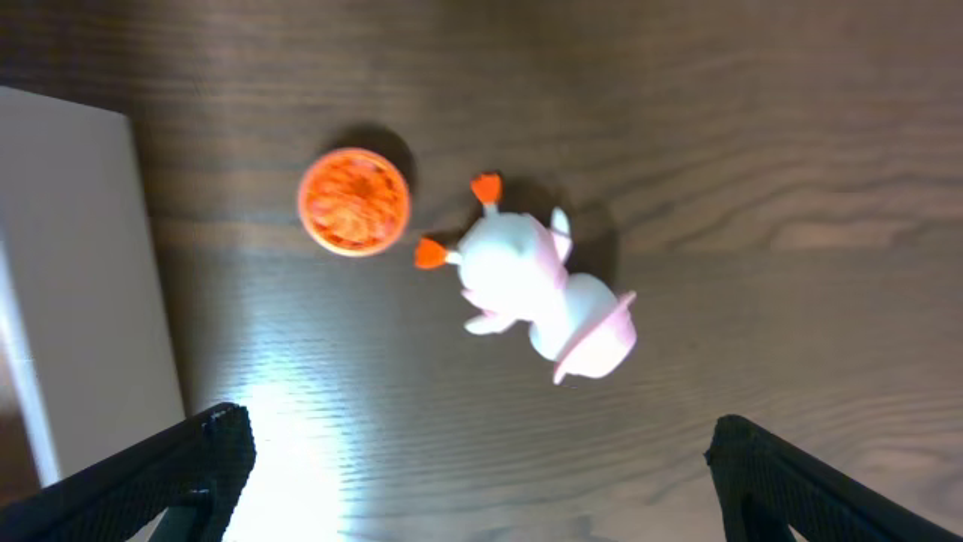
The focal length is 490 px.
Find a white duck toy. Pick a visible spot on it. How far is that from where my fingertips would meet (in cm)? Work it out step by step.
Where the fingertips would meet: pixel (476, 448), depth: about 9.5 cm
White duck toy: pixel (509, 256), depth: about 23.6 cm
Ahead = object depth - fingertip depth = 23.6 - 9.5 = 14.1 cm
Right of the fingertips: about 1.6 cm
Down from the fingertips: about -4.1 cm
Total distance = sqrt(ahead^2 + right^2 + down^2) = sqrt(14.1^2 + 1.6^2 + (-4.1)^2) = 14.8 cm
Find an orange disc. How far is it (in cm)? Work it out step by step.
Pixel: (352, 194)
Edge pixels: (314, 163), (393, 242)
Apparent size = sqrt((393 - 314)^2 + (242 - 163)^2) = 112 px
True size: about 5.2 cm
Distance = focal length * true size / apparent size = 490 * 5.2 / 112 = 22.8 cm
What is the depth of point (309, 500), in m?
0.285
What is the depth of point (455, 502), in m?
0.305
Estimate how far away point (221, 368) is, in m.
0.260
